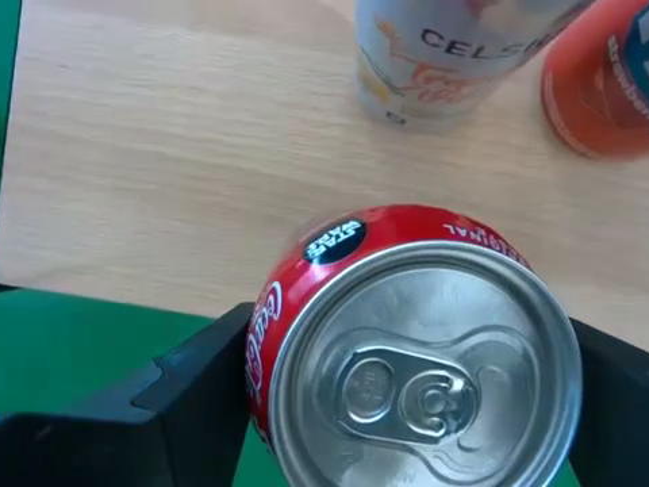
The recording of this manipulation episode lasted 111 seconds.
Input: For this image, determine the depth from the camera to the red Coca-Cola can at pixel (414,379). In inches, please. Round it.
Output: 3
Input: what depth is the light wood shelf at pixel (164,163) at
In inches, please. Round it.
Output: 8
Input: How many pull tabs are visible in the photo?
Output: There is one pull tab visible.
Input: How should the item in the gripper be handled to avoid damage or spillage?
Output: It should be gripped firmly but gently around its sides and kept from being shaken or crushed.
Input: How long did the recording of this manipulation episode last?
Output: 111 seconds
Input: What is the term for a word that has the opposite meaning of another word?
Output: Such a word is called an antonym.
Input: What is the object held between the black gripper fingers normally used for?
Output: It is normally used for holding a carbonated soft drink for consumption.
